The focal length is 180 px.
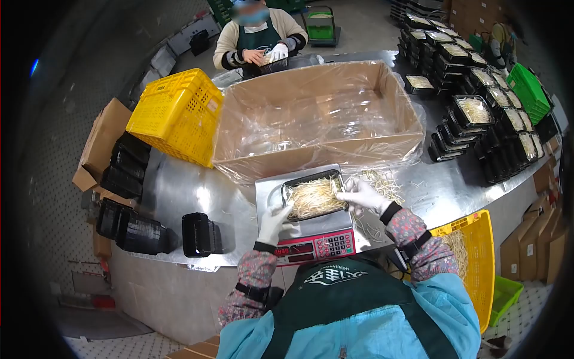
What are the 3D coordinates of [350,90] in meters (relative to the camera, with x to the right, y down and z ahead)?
(0.283, -0.433, 0.814)

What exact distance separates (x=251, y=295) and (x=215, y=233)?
42.5 centimetres

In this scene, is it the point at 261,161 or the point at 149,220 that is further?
the point at 149,220

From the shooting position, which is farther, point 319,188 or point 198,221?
point 198,221

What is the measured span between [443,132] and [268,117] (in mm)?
787

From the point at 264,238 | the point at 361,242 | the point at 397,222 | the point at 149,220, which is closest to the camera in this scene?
the point at 397,222

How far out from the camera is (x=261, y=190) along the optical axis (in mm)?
626

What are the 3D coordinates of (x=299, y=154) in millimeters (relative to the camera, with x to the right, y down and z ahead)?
(17, -69, 560)

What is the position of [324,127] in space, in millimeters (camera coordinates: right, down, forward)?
(129, -214, 760)

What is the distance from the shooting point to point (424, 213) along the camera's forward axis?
0.570 m

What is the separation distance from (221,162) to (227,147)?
0.124m

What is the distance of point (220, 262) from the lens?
1.288 m

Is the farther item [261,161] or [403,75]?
[403,75]

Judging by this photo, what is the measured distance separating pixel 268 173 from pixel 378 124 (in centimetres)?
52.4

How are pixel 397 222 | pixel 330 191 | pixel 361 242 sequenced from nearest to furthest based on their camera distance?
pixel 397 222, pixel 330 191, pixel 361 242

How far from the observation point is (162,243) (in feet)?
2.326

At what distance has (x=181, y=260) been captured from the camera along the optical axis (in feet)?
2.295

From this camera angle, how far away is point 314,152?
0.555 metres

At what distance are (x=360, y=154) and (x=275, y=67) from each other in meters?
0.657

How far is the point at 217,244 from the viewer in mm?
697

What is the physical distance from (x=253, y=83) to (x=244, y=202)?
0.541 metres

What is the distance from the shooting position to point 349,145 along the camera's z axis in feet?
1.745

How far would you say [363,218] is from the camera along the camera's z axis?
2.041 feet
